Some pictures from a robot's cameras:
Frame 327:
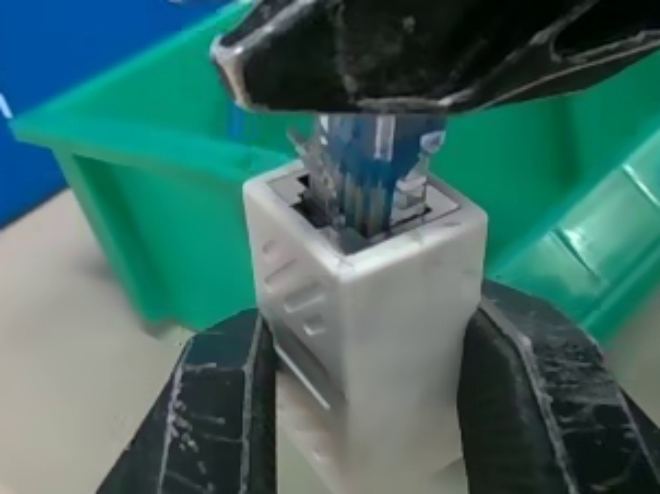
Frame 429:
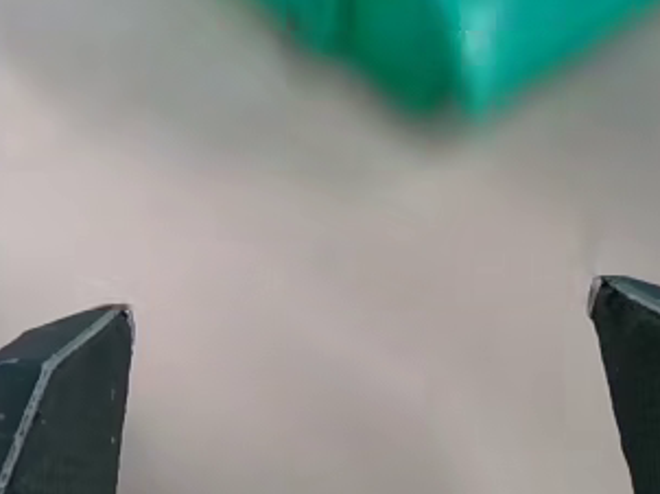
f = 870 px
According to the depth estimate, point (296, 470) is 13.9 cm from the camera.
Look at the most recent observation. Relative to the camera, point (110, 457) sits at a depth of 8.9 cm.
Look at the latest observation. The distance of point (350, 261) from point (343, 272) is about 0.4 cm.
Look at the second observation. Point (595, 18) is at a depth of 22.3 cm.
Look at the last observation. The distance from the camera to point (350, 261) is 18.3 cm.
